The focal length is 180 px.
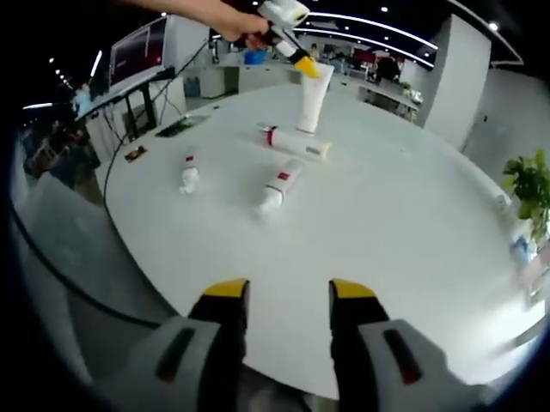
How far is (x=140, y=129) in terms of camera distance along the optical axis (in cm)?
151.2

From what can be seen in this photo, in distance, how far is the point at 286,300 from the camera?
0.166m

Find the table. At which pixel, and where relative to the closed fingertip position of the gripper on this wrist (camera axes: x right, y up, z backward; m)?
(412,223), offset (0.205, 0.016, -0.128)

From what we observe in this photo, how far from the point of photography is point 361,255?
0.689ft

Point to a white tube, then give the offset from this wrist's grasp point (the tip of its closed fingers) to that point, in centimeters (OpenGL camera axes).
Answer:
(312,96), offset (3.6, 25.4, -17.3)

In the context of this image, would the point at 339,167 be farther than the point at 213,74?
No

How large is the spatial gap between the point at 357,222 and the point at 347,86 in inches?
90.31

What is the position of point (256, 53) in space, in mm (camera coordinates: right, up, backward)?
(-510, 2435, -2207)

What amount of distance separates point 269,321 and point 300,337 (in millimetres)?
35

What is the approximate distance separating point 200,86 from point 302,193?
4151 millimetres

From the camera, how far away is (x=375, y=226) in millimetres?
246

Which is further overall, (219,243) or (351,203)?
(351,203)

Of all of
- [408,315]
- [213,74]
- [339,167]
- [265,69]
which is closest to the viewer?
[408,315]

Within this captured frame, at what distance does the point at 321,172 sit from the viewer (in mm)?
323

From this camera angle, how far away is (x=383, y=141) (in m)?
0.479

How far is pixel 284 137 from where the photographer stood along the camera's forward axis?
0.349 metres

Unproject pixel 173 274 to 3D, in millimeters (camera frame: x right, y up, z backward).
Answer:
(-133, -85, -166)

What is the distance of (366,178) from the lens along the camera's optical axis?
12.89 inches

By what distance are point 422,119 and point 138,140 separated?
2.938m
